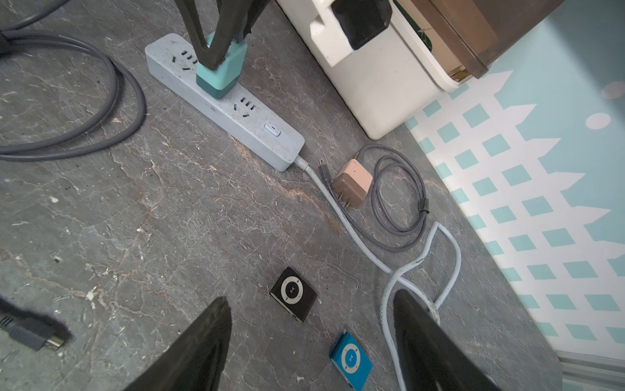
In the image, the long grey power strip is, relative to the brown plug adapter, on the left.
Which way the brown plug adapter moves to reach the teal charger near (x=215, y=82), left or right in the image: left.
